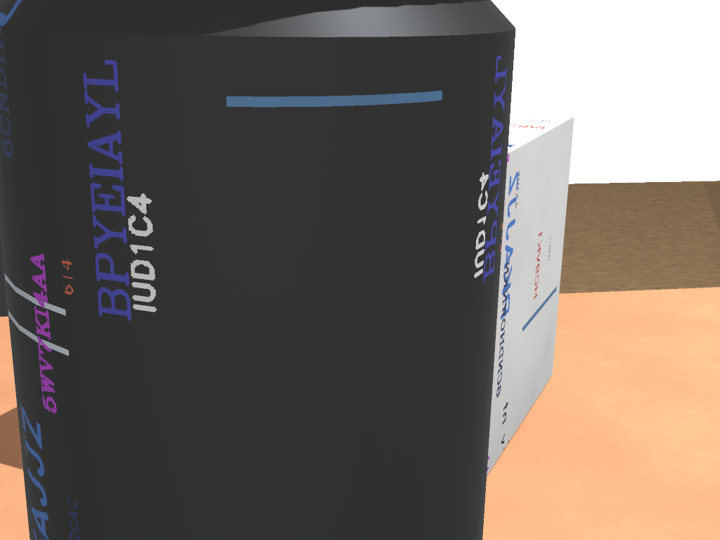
- the point at x=28, y=85 camera range: 12.9 cm
- the point at x=180, y=473 depth (from camera): 13.6 cm
- range to the point at x=76, y=106: 12.5 cm
- measured depth of the point at x=374, y=229: 13.0 cm
- camera-to-point at x=204, y=495 distance: 13.6 cm
- viewer distance to the point at x=502, y=172: 15.2 cm
- the point at x=335, y=514 depth (from camera): 14.0 cm
- Euclidean the point at x=76, y=106–the point at x=204, y=495: 5.7 cm
